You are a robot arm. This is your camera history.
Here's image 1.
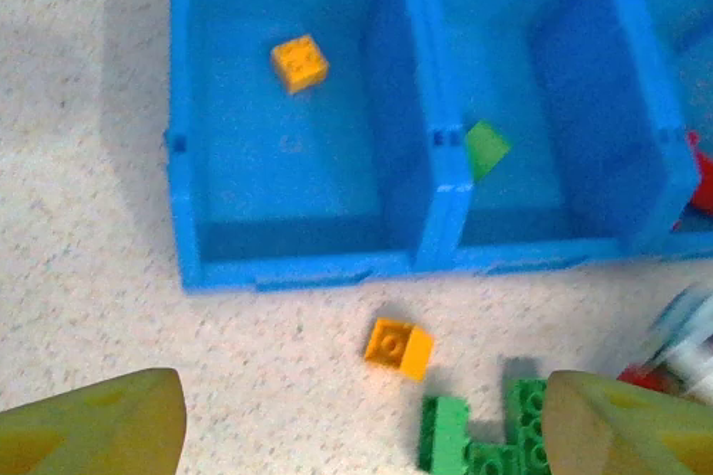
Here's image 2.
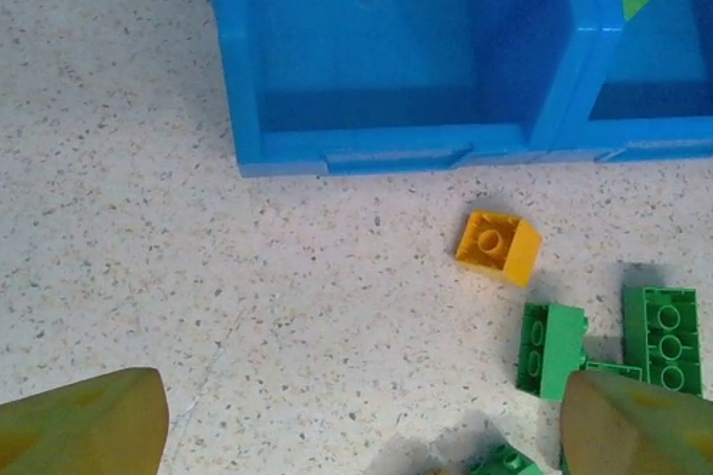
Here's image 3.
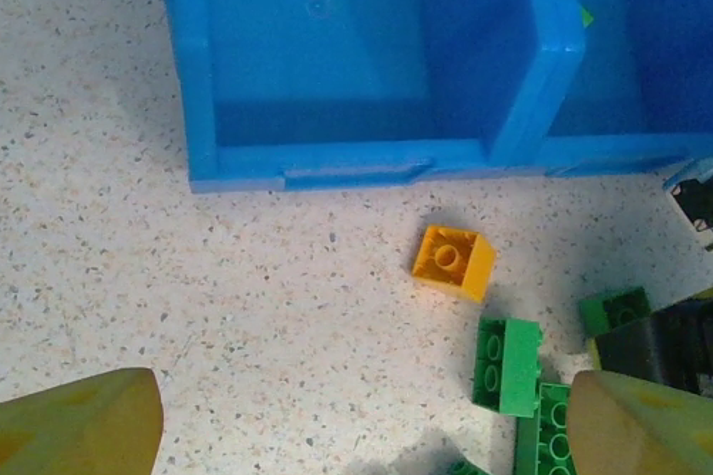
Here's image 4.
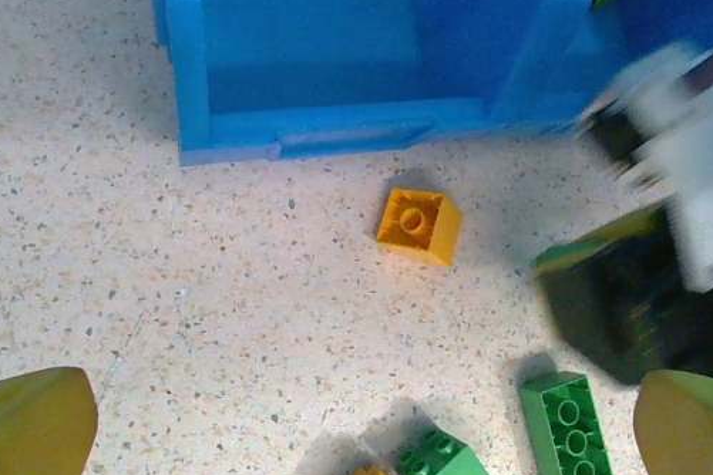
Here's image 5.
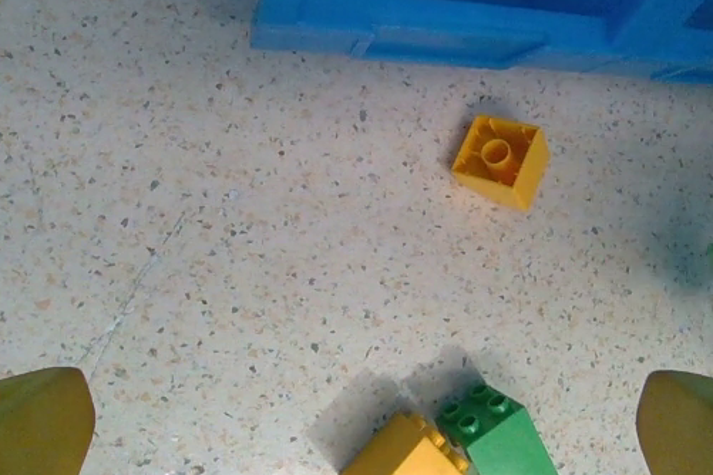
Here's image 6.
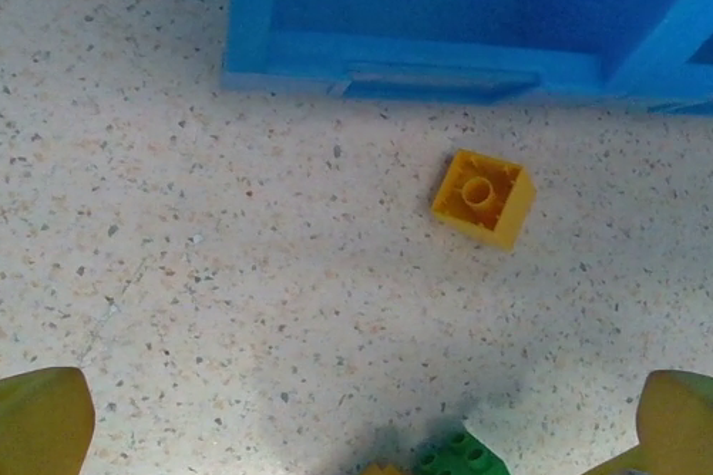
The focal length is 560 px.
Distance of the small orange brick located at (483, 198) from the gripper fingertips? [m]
0.163 metres

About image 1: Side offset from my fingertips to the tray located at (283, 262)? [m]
0.047 metres to the left

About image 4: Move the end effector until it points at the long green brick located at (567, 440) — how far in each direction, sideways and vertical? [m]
0.108 metres to the right; 0.171 metres down

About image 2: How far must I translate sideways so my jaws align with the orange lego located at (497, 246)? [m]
0.071 metres to the right

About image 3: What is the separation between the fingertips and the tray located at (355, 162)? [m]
0.171 metres

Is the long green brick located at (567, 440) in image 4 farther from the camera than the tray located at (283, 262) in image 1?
nope

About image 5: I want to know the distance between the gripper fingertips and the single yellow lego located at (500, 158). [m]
0.185 metres

